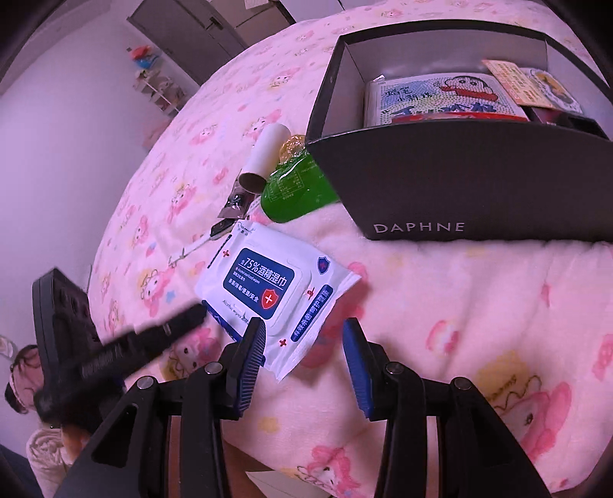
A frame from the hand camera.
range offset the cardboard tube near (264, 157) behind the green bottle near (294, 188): 0.03 m
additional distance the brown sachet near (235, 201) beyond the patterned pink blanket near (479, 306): 0.16 m
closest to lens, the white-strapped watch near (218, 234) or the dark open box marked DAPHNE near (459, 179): the dark open box marked DAPHNE
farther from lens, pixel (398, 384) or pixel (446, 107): pixel (446, 107)
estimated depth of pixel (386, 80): 0.21 m
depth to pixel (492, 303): 0.12 m
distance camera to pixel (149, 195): 0.50 m
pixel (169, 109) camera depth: 1.79 m
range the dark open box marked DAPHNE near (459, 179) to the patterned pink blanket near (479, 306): 0.08 m
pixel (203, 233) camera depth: 0.31 m
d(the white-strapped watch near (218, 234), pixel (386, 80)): 0.29 m
